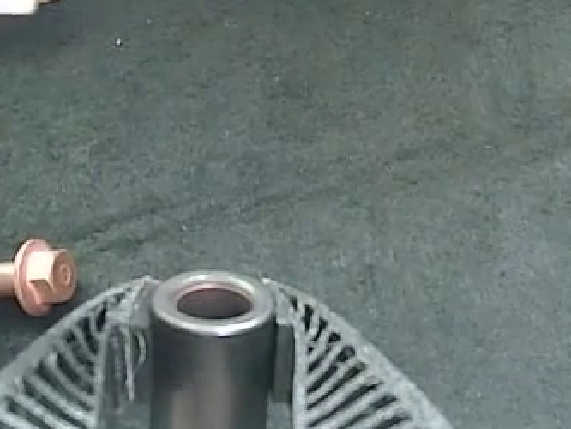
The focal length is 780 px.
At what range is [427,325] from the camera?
209mm

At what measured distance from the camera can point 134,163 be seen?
0.258 m

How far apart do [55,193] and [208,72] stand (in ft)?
0.223

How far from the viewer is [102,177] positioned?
25.8 centimetres

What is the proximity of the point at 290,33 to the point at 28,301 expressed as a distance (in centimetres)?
12.9

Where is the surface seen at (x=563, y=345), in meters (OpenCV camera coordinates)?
(0.068, 0.032, 0.200)

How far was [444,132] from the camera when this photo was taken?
23.9 cm

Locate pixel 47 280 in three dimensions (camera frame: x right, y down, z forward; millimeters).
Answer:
(-67, 19, 217)

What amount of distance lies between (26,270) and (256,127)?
0.284 feet

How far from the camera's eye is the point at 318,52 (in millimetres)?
267

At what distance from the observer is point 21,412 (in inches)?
3.86

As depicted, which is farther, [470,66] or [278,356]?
[470,66]

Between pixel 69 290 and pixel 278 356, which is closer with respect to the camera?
pixel 278 356

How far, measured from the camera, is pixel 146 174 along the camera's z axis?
255 mm

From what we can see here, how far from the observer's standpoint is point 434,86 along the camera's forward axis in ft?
0.817

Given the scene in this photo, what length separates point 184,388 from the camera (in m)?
0.122

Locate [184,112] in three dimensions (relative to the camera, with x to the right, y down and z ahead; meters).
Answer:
(-0.035, -0.035, 0.265)

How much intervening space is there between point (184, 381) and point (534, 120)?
0.505ft

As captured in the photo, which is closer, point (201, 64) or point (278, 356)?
point (278, 356)

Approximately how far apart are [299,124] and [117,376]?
150mm

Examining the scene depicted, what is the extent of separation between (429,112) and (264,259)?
0.228ft
